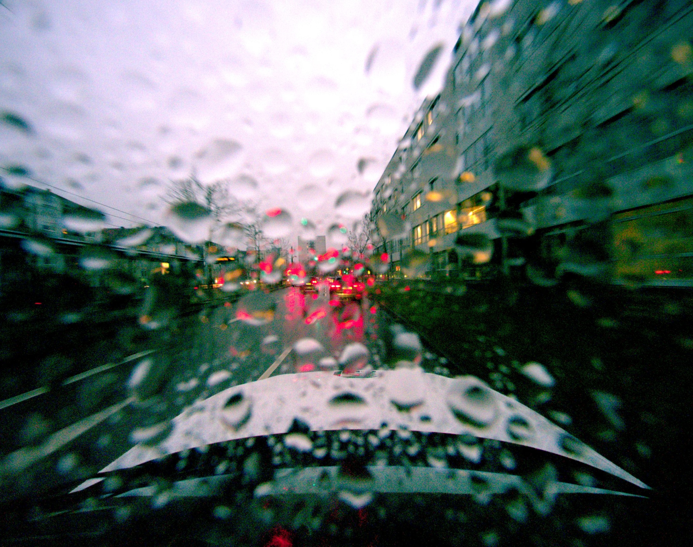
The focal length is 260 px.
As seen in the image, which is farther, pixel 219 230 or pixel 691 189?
pixel 219 230

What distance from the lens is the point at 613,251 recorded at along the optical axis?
10109 mm

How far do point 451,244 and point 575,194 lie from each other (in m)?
11.2

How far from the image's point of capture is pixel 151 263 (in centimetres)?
1026

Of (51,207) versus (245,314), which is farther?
(51,207)

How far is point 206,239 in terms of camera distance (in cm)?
1689

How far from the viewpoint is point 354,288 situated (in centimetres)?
1347

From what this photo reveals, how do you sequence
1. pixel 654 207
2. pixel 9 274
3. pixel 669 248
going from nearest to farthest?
1. pixel 669 248
2. pixel 654 207
3. pixel 9 274

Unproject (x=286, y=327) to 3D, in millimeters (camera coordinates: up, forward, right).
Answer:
(-1673, 7860, -1955)

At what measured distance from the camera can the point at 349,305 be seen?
13378 mm

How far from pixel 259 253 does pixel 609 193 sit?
28.5 m

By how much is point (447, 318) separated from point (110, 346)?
8.25m

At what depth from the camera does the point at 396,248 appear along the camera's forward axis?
131 ft

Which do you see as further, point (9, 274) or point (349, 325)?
point (9, 274)

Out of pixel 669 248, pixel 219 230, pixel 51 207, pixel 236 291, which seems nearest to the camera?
pixel 669 248

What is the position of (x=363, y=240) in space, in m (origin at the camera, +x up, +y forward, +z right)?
(3.64, 30.62, 1.47)

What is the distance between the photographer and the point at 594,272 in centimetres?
1051

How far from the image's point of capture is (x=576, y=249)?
11.5 meters

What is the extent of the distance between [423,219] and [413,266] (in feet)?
20.0

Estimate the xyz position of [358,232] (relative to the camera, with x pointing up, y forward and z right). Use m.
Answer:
(4.75, 31.74, 0.94)

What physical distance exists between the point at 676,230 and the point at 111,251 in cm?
2260

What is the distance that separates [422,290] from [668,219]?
10.6 m

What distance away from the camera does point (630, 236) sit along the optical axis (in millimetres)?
10536
